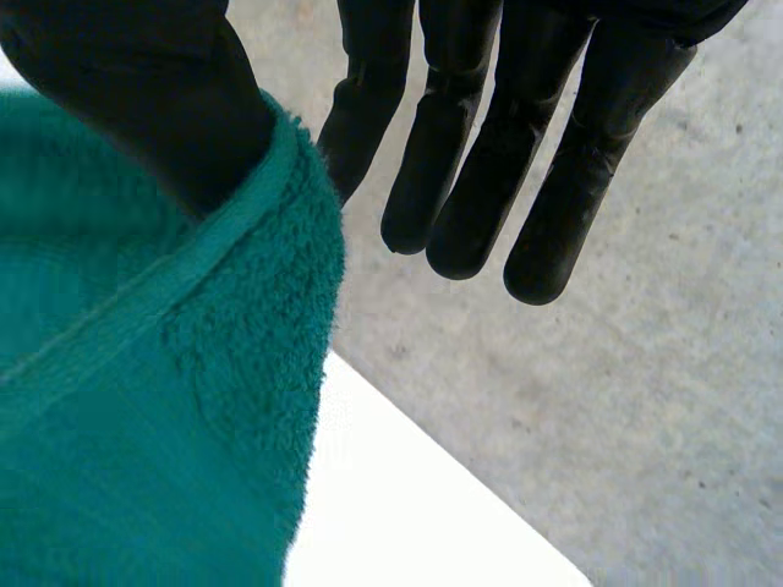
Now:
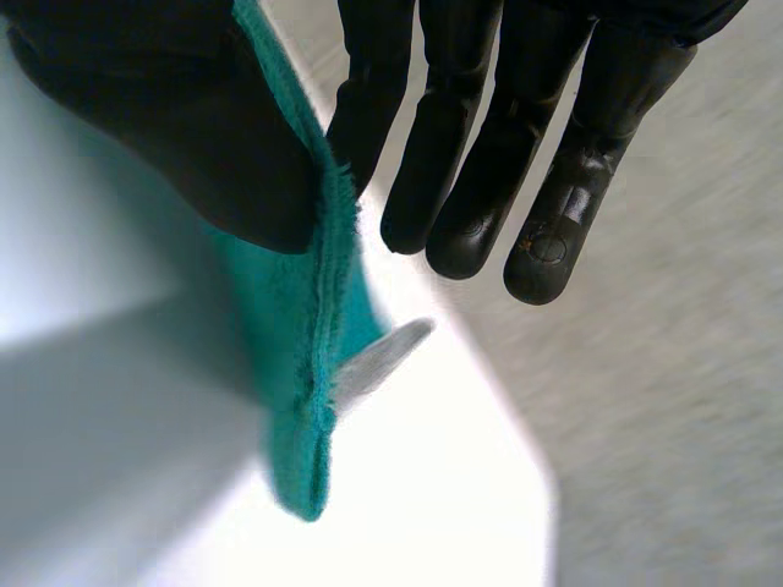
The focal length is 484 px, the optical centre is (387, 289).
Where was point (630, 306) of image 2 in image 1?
[608, 397]
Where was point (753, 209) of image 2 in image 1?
[665, 296]
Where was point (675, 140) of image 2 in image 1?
[587, 262]
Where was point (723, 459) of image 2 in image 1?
[742, 505]
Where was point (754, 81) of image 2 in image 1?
[623, 209]
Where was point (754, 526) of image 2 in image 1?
out of view
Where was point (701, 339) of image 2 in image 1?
[675, 407]
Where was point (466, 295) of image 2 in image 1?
[474, 428]
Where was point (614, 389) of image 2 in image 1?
[625, 471]
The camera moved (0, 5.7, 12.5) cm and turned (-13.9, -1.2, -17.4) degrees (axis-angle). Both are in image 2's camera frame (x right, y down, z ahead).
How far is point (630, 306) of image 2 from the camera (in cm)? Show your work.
Same point in image 1: (608, 397)
Lens distortion: small
Corrected for the turn = (608, 397) rotated by (13.9, 1.2, 17.4) degrees = (587, 340)
Shift in x = 587 - 630 = -43 px
Pixels from centre = 587 - 387 = 200 px
Depth = (focal length × move right - pixels from centre × move ahead) / shift = (484 × 0 - 200 × 12.5) / (-43) = (0 - 2500) / (-43) = -2500 / (-43) = 58.1 cm
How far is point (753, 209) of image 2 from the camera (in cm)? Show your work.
Same point in image 1: (665, 296)
Lens distortion: small
Corrected for the turn = (665, 296) rotated by (13.9, 1.2, 17.4) degrees = (683, 265)
Shift in x = 683 - 753 = -70 px
Pixels from centre = 683 - 387 = 296 px
Depth = (focal length × move right - pixels from centre × move ahead) / shift = (484 × 0 - 296 × 12.5) / (-70) = (0 - 3700) / (-70) = -3700 / (-70) = 52.9 cm
